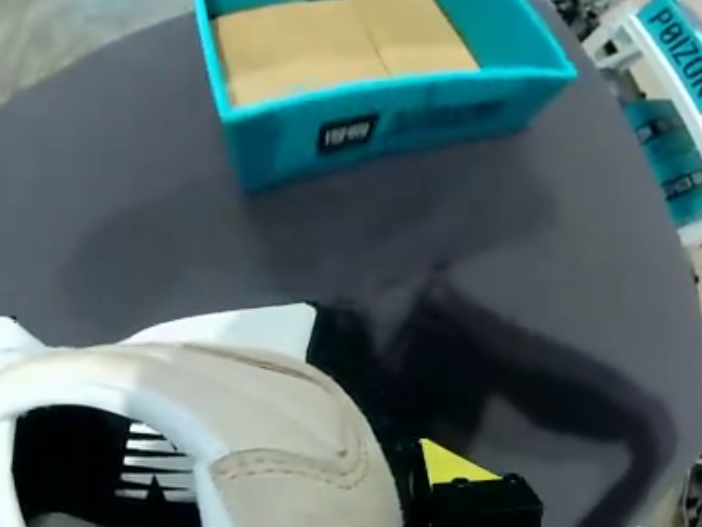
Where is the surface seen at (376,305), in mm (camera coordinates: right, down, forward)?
(25, 43, 380)

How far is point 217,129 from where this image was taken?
0.399 meters

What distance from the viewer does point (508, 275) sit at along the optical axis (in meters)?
0.413

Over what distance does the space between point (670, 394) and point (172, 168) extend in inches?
30.51

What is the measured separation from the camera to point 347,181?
407 millimetres

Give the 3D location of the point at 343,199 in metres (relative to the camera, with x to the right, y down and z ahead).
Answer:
(-0.008, -0.068, 0.402)

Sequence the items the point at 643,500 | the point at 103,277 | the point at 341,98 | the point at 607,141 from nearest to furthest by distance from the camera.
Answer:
1. the point at 341,98
2. the point at 103,277
3. the point at 643,500
4. the point at 607,141

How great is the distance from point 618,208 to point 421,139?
0.339m

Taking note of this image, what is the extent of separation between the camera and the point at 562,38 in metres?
0.562

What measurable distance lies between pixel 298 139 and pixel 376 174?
12.1cm

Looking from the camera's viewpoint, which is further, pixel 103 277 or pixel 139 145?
pixel 139 145

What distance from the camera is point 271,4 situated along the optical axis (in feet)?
1.464

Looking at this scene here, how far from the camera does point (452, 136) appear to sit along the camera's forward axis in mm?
423

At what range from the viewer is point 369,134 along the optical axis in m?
0.353

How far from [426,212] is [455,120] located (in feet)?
0.356

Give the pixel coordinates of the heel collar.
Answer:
(275, 493)

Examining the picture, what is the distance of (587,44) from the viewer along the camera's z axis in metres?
1.008

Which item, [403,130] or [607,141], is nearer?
[403,130]
